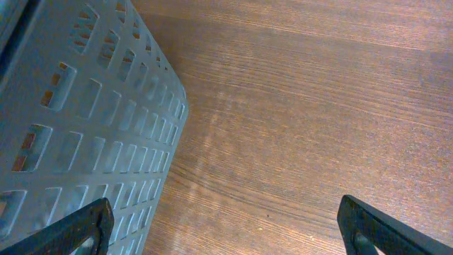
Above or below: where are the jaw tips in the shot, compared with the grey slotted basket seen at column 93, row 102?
below

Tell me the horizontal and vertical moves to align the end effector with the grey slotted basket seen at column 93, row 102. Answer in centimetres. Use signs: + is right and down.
[-9.1, -1.9]

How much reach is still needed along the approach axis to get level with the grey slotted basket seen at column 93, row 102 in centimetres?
7.8

